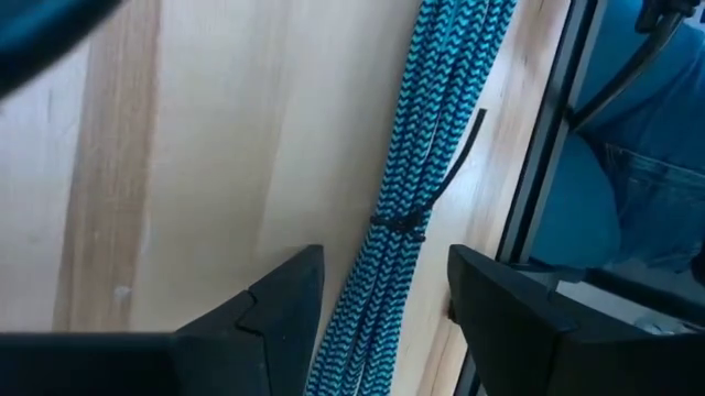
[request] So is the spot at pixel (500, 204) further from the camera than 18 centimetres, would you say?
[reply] No.
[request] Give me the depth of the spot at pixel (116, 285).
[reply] 7.6 centimetres.
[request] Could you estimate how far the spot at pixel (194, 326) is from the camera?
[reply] 6.0 centimetres.
